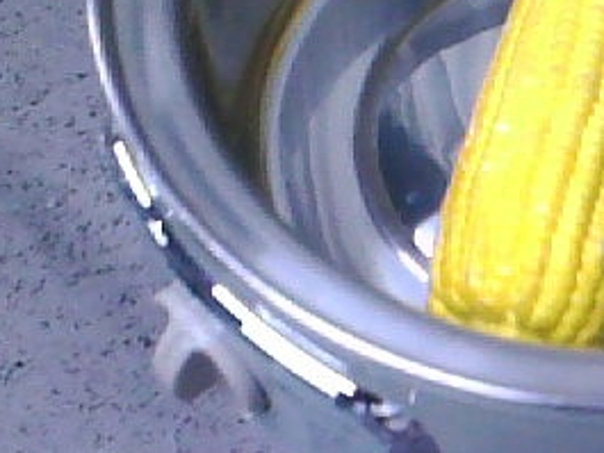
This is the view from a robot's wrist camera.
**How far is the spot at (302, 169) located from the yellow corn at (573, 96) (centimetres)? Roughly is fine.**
9 cm

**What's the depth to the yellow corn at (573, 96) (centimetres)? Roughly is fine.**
29 cm

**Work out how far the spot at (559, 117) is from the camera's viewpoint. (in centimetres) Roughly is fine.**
29 cm

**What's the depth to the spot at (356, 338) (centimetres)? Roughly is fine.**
22 cm

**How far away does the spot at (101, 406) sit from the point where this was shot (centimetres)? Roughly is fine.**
37 cm

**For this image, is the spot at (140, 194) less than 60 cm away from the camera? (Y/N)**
Y

